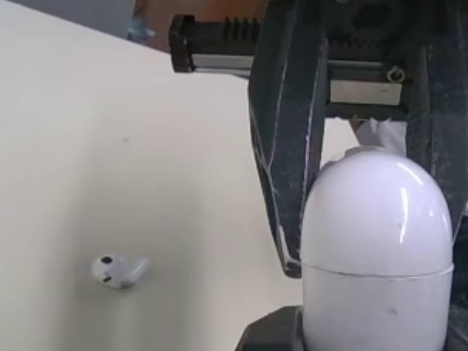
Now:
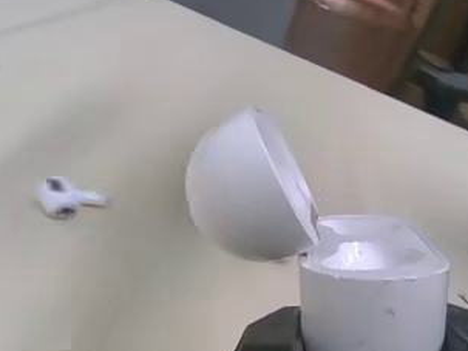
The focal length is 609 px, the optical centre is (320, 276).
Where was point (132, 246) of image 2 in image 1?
out of view
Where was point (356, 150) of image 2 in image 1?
[205, 146]
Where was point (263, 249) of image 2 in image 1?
moved
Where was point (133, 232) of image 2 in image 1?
out of view
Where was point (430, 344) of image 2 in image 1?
on the gripper
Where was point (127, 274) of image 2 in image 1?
out of view
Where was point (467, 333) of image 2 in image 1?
on the gripper
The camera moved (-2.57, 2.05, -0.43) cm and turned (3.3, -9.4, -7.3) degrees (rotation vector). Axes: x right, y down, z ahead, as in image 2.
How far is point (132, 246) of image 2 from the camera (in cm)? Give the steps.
Match in image 1: out of view, so can't triangulate
Depth ≈ 25.0 cm
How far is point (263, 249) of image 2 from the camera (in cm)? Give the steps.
Match in image 1: it moved, so can't triangulate
Depth ≈ 9.4 cm
